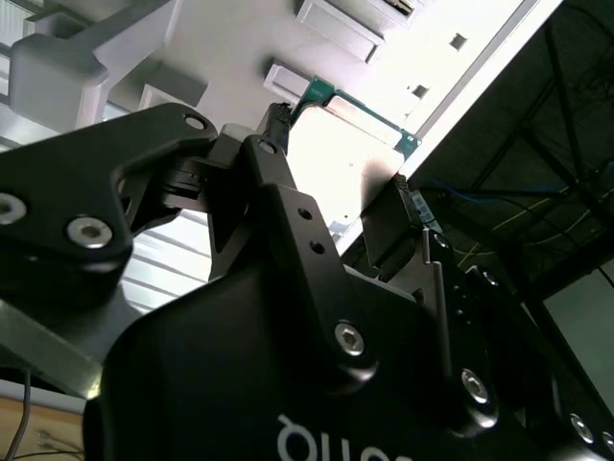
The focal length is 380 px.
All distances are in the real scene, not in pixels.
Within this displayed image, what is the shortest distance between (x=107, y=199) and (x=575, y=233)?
169.3 centimetres

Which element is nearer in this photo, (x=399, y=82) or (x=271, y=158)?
(x=271, y=158)

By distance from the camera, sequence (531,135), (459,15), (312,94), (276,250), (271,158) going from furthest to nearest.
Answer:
(531,135) > (459,15) > (312,94) > (271,158) > (276,250)

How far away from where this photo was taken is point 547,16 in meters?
0.25

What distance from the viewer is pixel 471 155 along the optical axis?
1.19 meters

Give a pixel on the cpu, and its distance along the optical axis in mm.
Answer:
(349,145), 140 mm

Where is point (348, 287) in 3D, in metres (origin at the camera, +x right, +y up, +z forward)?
(0.009, -0.012, 0.078)

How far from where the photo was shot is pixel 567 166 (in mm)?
1212

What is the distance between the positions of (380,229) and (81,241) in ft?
0.36

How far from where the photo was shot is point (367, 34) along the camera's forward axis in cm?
24.0

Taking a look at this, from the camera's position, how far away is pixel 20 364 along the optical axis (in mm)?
63

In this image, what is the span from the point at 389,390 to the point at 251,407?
0.094 ft

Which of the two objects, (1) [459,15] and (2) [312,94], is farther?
(1) [459,15]

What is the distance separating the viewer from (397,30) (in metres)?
0.25

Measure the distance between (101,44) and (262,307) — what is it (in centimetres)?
13.8

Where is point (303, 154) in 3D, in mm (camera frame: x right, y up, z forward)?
(0, 28, 142)

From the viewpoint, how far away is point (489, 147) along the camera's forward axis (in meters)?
1.17

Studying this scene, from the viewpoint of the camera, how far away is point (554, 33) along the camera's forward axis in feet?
3.19
